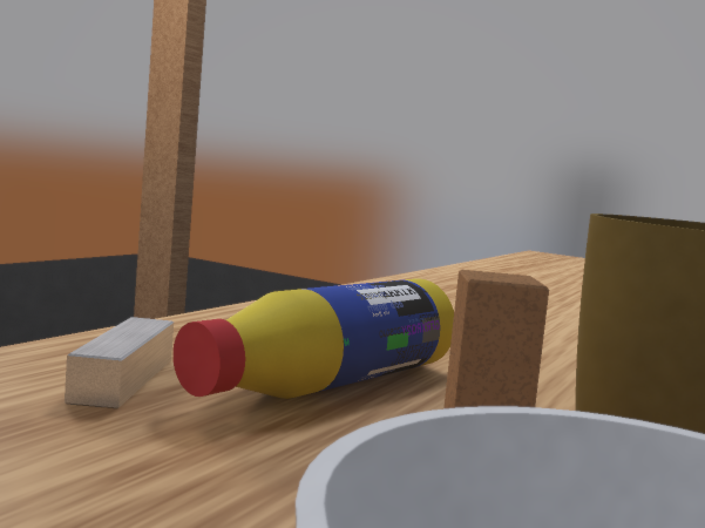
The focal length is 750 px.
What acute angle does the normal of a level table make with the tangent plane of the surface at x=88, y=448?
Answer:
Roughly 90°
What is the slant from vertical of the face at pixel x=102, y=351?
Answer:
Roughly 89°
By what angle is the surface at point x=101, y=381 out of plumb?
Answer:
Roughly 0°
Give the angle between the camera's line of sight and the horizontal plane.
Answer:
Roughly 7°
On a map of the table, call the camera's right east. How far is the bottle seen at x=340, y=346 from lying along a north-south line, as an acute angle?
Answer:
Roughly 40°
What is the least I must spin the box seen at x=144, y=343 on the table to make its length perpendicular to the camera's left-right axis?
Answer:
Roughly 2°
